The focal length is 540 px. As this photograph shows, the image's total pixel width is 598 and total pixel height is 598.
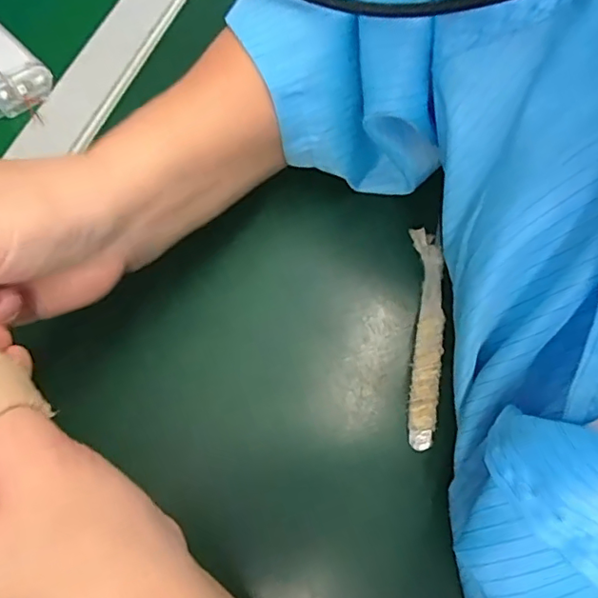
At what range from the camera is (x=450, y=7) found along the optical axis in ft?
0.744

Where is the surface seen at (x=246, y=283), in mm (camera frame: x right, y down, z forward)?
(-32, -8, 327)

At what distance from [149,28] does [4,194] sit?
0.784ft

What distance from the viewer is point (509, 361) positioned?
0.651ft

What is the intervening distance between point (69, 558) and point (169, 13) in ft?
1.180

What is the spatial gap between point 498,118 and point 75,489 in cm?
22.0

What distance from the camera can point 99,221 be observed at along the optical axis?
20.6 cm

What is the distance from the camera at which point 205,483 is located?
33.3 cm

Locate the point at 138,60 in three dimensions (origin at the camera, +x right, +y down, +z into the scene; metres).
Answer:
(-0.105, -0.153, 0.364)

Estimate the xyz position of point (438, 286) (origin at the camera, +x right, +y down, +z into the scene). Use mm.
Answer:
(75, -5, 293)

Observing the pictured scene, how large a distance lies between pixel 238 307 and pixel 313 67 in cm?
13.9

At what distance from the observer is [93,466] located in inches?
6.57

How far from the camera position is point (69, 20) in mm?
505

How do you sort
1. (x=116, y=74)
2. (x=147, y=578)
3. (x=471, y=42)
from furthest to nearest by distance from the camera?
(x=116, y=74), (x=471, y=42), (x=147, y=578)

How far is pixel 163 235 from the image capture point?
9.45 inches

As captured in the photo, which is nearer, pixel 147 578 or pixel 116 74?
pixel 147 578

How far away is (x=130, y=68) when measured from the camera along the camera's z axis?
1.181ft

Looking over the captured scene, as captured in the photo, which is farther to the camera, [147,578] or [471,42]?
[471,42]

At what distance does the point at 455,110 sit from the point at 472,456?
0.496ft

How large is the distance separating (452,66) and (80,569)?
0.237 m

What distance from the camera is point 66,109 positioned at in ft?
1.111

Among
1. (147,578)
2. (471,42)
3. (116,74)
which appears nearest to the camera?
(147,578)
